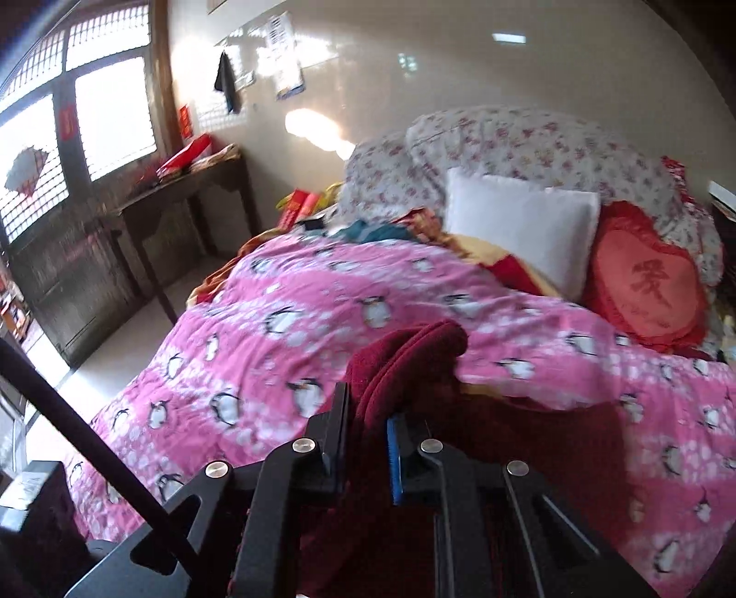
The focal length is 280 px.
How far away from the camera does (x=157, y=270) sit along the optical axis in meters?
1.87

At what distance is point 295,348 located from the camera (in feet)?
1.05

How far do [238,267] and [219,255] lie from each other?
1955mm

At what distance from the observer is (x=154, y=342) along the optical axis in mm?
1353

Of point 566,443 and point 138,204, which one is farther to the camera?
point 138,204

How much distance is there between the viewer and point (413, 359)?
4.30 inches

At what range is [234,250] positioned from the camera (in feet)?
6.57

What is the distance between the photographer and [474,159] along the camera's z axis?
637 millimetres

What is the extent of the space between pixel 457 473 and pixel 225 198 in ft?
6.96

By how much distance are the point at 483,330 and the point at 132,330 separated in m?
2.11

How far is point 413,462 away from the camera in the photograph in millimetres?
73

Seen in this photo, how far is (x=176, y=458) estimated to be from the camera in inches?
10.10

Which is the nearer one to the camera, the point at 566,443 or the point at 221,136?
the point at 566,443

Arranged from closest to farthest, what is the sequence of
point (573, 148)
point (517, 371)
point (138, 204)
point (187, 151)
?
1. point (517, 371)
2. point (573, 148)
3. point (138, 204)
4. point (187, 151)

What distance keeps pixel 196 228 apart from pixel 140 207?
1.13 meters

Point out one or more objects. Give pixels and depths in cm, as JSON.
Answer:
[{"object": "white pillow", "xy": [520, 230], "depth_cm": 53.9}]

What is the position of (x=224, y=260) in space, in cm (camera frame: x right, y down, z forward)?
(-114.5, -47.2, 212.0)

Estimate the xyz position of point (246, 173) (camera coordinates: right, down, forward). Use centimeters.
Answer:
(-73.4, -90.7, 151.9)
